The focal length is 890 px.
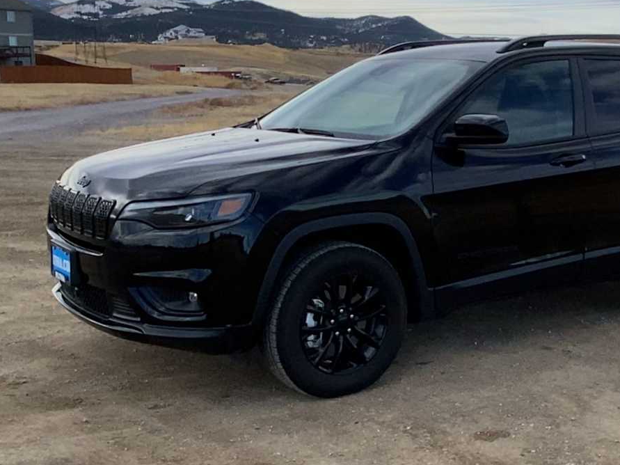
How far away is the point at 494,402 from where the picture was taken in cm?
449

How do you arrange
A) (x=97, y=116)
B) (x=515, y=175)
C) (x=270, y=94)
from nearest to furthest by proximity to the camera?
(x=515, y=175)
(x=97, y=116)
(x=270, y=94)

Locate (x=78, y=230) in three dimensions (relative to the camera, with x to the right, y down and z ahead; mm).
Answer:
(-1160, -14, 4664)

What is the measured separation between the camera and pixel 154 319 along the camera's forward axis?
434 cm

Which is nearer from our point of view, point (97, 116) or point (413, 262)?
point (413, 262)

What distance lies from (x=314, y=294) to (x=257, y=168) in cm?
68

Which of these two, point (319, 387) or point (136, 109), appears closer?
point (319, 387)

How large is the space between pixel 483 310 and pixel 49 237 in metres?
2.88

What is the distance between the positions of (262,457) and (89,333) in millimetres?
2176

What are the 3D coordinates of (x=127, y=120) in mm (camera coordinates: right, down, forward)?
(-5621, -3479, 28409)

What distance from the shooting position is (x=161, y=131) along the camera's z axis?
22.9 m

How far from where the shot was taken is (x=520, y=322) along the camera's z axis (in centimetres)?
584

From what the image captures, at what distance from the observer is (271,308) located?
4359 mm

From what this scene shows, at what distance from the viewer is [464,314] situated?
6066mm

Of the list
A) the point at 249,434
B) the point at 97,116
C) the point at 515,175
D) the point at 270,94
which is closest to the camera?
the point at 249,434

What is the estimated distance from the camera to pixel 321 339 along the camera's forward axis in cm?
450

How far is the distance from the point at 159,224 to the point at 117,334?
62cm

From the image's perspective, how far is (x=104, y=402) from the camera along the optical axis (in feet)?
15.2

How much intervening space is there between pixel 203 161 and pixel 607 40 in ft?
9.73

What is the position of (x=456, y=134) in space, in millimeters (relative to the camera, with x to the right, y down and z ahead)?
(783, -523, 4702)

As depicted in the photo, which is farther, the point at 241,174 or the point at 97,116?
the point at 97,116

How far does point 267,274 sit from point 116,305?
2.54 ft

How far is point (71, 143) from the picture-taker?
1946cm
